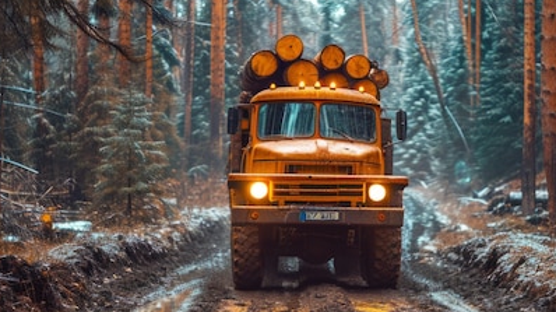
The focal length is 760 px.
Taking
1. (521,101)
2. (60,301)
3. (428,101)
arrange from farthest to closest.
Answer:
(428,101)
(521,101)
(60,301)

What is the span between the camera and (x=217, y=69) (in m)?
26.8

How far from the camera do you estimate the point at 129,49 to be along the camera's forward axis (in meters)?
11.4

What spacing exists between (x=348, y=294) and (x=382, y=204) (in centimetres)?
130

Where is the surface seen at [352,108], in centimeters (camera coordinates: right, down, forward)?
(115, -73, 1155)

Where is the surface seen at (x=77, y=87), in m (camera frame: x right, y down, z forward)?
(-5.10, -1.75, 19.68)

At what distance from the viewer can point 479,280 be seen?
1103 centimetres

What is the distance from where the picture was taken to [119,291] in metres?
10.1

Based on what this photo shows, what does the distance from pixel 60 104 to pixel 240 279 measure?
1115 cm

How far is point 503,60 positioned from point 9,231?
2114 cm

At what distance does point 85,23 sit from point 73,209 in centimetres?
822

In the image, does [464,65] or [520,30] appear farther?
[464,65]

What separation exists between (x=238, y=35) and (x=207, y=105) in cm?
378

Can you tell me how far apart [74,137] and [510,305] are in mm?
12637

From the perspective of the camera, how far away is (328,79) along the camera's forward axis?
12617mm

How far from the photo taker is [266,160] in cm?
1092

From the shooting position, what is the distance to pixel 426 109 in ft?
143

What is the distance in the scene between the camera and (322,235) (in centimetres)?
1077

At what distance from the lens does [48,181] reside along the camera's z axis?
1881 cm

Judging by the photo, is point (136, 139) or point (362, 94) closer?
point (362, 94)

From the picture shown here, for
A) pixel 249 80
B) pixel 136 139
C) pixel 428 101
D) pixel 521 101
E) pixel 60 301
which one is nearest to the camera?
pixel 60 301

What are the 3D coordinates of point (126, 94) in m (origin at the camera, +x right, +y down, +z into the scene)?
(-3.09, -1.26, 15.71)
